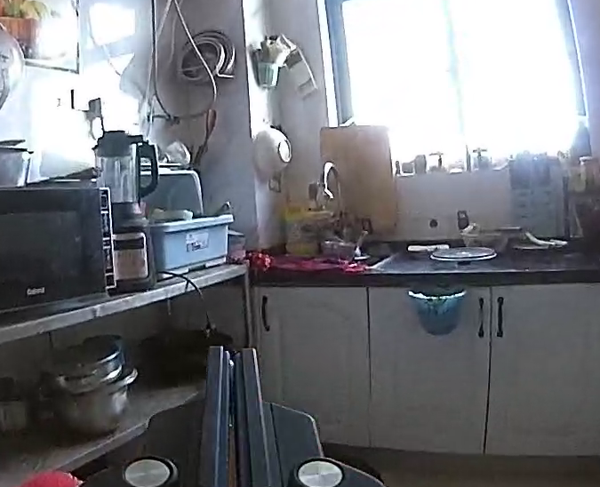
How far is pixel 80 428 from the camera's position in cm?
125.4

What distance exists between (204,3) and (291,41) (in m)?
0.45

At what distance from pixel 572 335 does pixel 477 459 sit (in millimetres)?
581

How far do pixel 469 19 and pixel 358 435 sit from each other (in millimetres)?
1802

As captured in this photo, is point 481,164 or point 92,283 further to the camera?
point 481,164

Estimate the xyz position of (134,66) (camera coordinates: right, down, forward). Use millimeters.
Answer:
(-624, -685, 1951)

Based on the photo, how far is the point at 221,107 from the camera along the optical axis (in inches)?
87.52

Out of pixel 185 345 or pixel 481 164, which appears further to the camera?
pixel 481 164

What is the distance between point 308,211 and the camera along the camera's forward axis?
232.2 cm

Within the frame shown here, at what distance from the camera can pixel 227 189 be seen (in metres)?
2.25

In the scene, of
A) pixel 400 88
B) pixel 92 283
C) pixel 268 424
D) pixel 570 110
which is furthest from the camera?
pixel 400 88

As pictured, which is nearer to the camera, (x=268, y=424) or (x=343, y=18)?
(x=268, y=424)

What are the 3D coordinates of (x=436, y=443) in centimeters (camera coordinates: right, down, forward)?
(49.3, 69.6, 178.3)

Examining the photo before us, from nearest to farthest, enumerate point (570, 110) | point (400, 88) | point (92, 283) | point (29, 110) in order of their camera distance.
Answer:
point (92, 283) < point (29, 110) < point (570, 110) < point (400, 88)

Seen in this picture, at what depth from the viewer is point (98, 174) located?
131.3cm

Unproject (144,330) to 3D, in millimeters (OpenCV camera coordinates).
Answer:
(-577, 328, 1968)

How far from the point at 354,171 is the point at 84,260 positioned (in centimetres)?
140.1

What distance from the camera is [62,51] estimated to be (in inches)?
63.42

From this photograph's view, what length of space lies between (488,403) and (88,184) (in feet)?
4.59

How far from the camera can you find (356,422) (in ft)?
6.18

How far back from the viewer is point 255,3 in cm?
228.1

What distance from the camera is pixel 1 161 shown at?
101.0 centimetres

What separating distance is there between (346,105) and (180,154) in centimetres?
88.1
